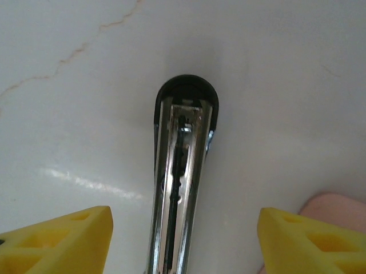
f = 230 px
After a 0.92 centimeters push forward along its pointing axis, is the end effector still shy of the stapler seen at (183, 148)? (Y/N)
Y
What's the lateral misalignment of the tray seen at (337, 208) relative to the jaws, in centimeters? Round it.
Probably 9 centimeters to the right.
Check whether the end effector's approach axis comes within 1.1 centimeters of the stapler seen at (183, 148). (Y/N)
N
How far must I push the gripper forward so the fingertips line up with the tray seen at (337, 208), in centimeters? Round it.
It's 3 centimeters.
